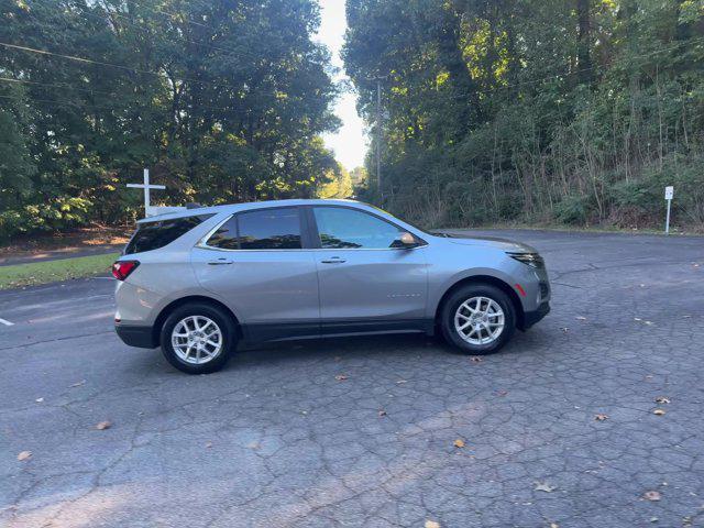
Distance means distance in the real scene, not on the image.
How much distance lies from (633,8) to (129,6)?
93.7 ft

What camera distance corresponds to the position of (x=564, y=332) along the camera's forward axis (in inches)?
236

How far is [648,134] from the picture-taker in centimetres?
2216

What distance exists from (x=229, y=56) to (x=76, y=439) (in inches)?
1243

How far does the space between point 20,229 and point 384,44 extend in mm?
24784

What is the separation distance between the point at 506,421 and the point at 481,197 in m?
27.5

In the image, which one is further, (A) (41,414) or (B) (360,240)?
(B) (360,240)

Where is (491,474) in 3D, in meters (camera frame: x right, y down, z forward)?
(0.84, 1.27, 3.07)

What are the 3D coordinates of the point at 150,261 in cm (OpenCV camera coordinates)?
(-201, -3, 508)

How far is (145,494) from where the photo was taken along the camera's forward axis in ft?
9.98

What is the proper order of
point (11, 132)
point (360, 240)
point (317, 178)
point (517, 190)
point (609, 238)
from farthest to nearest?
point (317, 178) > point (517, 190) > point (11, 132) > point (609, 238) > point (360, 240)

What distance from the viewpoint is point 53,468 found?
3381 millimetres

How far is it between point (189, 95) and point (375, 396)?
112ft

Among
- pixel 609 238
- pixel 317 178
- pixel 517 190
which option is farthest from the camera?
pixel 317 178

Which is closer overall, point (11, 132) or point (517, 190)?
point (11, 132)

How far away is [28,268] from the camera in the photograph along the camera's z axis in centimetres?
1561

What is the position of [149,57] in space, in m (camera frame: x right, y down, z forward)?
(-12.74, -12.95, 32.00)

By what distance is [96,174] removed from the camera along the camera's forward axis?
93.1 feet

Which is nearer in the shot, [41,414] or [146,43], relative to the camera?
[41,414]

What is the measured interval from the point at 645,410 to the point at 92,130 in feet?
107

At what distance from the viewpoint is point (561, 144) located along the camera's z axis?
25.4 meters

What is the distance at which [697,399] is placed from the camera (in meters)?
3.95

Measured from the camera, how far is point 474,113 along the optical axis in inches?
1328
